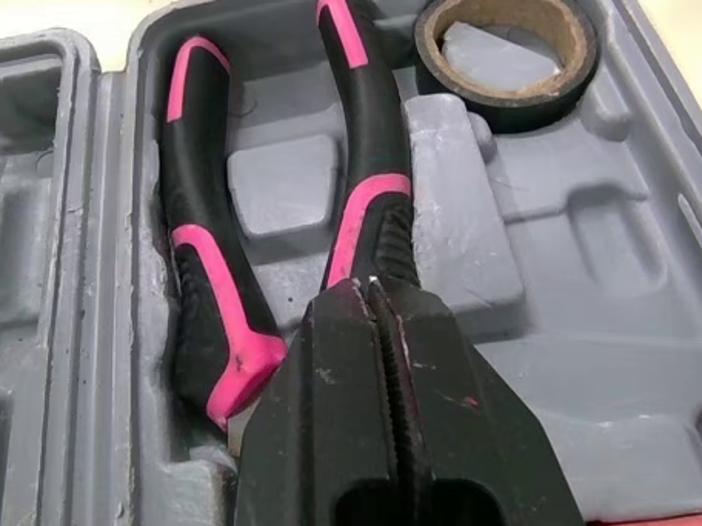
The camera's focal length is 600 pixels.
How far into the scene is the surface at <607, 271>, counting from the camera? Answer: Roughly 11.9 cm.
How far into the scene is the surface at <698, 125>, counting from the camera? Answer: Roughly 12.2 cm.
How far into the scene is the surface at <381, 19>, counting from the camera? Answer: Roughly 15.2 cm.
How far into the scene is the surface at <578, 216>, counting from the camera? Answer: Roughly 12.3 cm.
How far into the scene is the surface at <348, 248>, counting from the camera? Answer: Roughly 11.5 cm.
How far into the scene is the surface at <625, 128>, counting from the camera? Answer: Roughly 13.0 cm.
